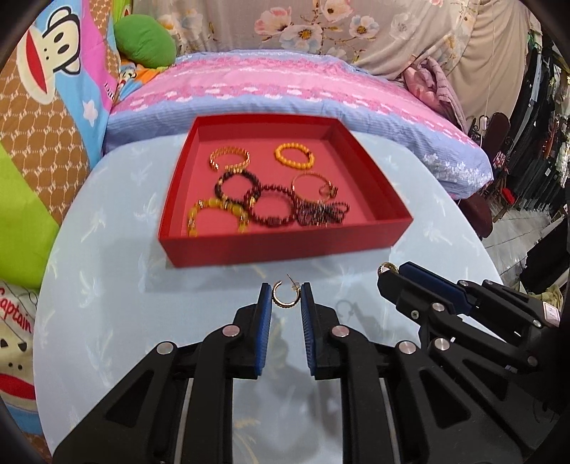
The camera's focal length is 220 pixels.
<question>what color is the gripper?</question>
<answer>The gripper is black.</answer>
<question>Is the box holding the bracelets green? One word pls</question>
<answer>Red.</answer>
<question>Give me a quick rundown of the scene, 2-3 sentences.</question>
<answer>A shallow open box with several bracelets and bead strands sits on a pale table. A black gripper reaches in from the bottom and right, with a small ring-like item near its two finger tips. Behind the table there's a bed-like surface with patterned fabric, a colorful cartoon print on the left and hanging clothes on the right.</answer>
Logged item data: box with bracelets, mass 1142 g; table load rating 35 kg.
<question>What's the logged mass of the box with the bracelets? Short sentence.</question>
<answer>The box's logged mass is 1142 g.</answer>
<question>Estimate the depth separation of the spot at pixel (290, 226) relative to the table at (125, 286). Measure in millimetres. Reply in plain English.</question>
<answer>The distance from the camera to the spot at pixel (290, 226) exceeds that to the table at (125, 286) by 69mm.</answer>
